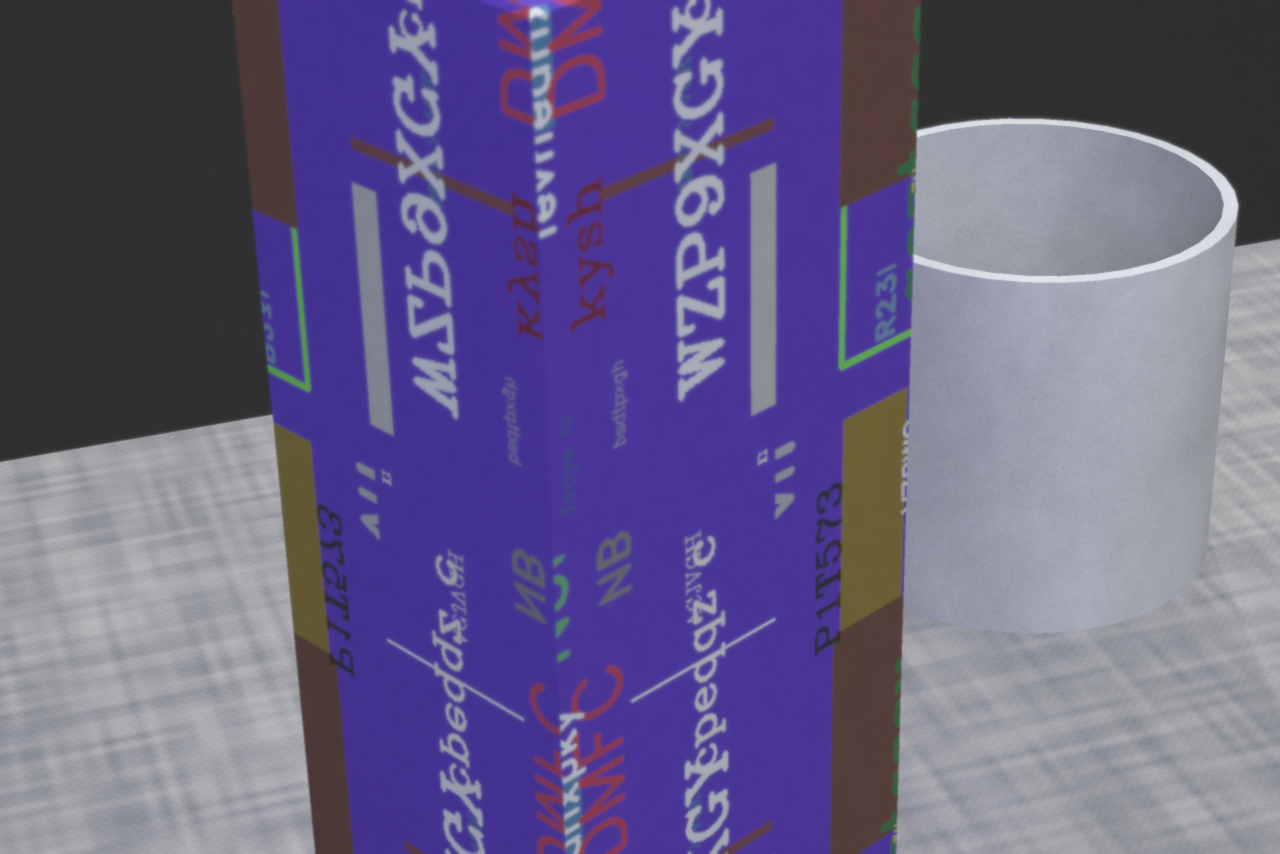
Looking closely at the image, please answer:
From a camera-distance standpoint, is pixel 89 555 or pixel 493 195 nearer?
pixel 493 195

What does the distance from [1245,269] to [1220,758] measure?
23.2 centimetres

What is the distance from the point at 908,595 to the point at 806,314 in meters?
0.205

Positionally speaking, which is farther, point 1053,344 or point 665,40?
point 1053,344

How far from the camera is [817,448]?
426 millimetres

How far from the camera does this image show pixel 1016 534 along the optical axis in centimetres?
58.8

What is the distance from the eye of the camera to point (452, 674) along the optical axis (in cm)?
42.0

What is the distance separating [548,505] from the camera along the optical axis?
0.386m

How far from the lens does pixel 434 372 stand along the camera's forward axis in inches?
15.53

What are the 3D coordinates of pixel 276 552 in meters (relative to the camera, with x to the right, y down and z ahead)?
(-0.084, 0.029, 0.636)

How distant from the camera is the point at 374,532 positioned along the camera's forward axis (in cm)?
42.1

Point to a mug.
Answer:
(1062, 372)

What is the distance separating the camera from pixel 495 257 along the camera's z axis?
1.228ft

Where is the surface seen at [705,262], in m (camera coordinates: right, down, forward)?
(0.009, -0.023, 0.392)

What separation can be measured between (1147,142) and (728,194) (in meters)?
0.254

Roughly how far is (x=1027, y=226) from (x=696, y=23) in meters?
0.283

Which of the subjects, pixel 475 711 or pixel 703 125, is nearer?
pixel 703 125

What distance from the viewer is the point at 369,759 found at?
17.60 inches
